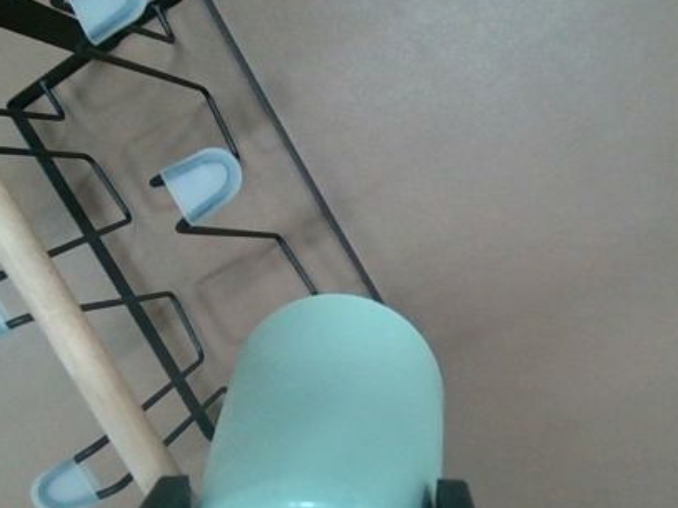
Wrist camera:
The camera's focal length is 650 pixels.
| distance from the rod near (5, 230) to the cup near (314, 482) (millimeters) | 120 |
| distance from the point at (470, 318) to the point at (558, 352) (millimeters) | 52 |
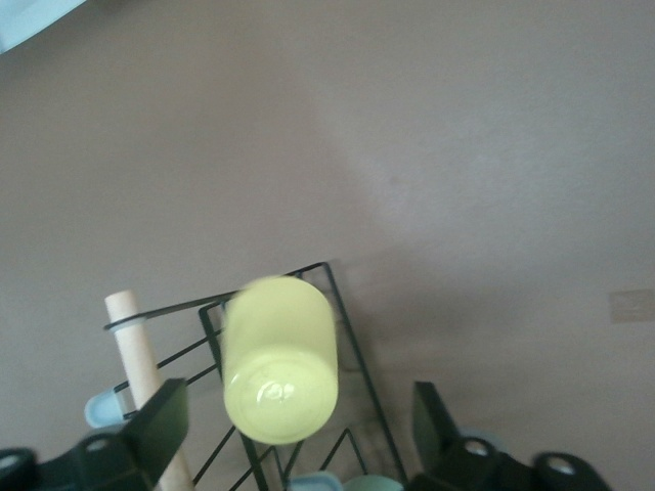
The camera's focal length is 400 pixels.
| distance from the yellow cup near (281, 358) to the point at (285, 176) (millimeters) | 226 |
| distance from the point at (158, 154) to the point at (249, 35) (millimeters) | 144 |
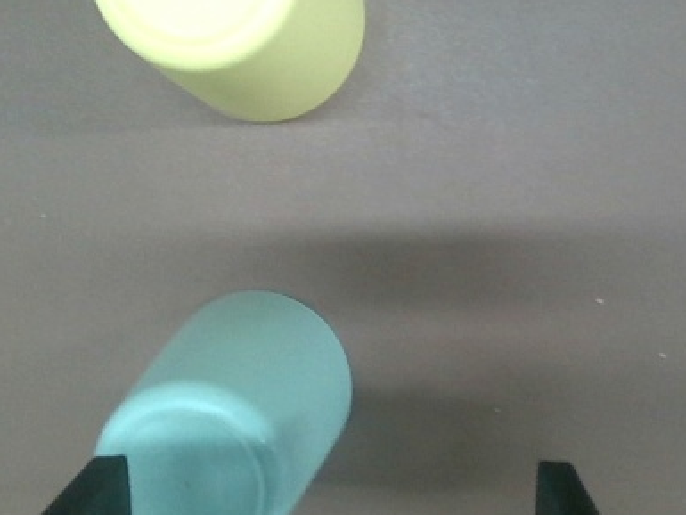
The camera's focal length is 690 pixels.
| distance from the point at (193, 228) to the pale green cup near (230, 446) (millimeters) | 104 |
| distance from the point at (396, 414) to the point at (458, 348) (millimeters) | 36 |
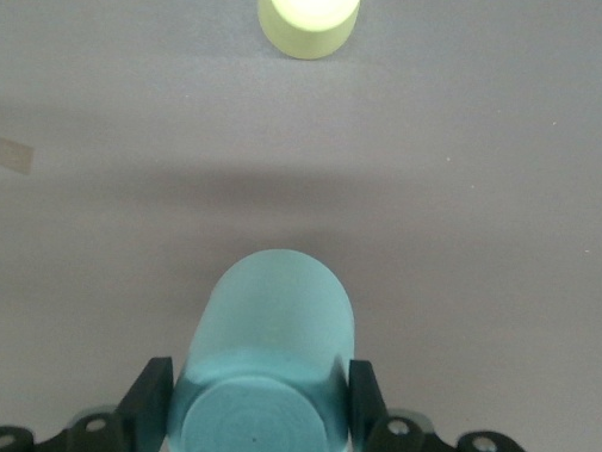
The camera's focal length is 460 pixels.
| distance from the pale green cup near (264, 384) to the point at (446, 391) (millimeters) | 354 |
| distance from the point at (463, 303) to the point at (29, 45) (millimeters) | 413 |
